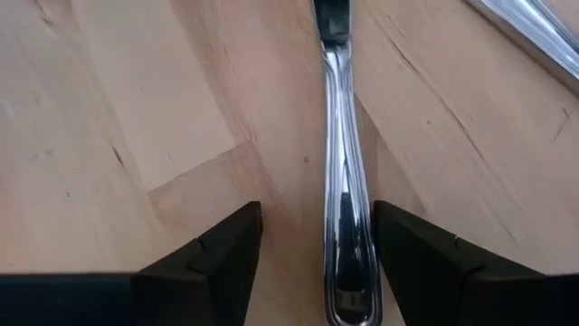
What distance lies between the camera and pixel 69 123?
3.71 inches

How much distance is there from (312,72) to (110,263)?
8.5 centimetres

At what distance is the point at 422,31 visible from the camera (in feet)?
0.31

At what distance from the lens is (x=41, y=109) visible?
95 mm

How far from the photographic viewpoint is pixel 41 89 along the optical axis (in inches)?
3.79

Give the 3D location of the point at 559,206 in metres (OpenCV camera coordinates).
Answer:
(0.079, 0.012, 0.086)

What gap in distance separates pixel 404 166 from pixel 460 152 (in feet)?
0.06

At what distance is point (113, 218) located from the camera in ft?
0.29

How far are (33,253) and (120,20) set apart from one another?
0.08m

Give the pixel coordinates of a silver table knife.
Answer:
(344,172)

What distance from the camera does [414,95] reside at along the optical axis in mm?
92

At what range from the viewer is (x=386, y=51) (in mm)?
94

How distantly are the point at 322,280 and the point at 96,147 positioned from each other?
0.269ft

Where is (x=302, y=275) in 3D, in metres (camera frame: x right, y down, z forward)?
(0.003, 0.033, 0.087)

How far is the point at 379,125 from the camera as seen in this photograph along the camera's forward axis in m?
0.09
